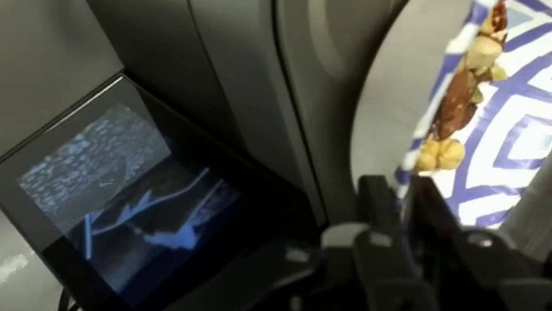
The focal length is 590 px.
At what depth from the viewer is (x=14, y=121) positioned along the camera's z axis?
279 mm

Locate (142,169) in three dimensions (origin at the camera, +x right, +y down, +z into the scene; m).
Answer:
(-0.054, 0.006, 0.241)

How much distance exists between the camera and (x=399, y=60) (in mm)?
171

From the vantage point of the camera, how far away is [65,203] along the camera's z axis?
0.237 m

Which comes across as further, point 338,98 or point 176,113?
point 176,113

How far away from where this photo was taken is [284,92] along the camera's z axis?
6.98 inches

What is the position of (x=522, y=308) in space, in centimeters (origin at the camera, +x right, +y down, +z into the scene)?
(4.1, 2.5, 9.6)

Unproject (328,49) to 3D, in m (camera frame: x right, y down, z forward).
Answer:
(0.016, -0.031, 0.175)

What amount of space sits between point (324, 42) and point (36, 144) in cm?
15.5

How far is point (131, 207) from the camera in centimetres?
22.8

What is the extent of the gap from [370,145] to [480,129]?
0.078 m

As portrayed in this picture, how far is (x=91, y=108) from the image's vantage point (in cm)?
27.2

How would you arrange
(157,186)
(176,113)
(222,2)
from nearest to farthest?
(222,2), (157,186), (176,113)

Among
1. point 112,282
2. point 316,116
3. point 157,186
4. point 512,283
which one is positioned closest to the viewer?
point 512,283

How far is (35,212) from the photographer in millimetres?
238

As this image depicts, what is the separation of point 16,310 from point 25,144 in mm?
352

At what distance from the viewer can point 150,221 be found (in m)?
0.222

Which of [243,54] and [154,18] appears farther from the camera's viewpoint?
[154,18]

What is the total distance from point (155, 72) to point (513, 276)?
0.180m

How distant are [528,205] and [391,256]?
504 millimetres

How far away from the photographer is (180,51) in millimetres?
211

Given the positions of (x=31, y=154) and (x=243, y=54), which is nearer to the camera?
(x=243, y=54)
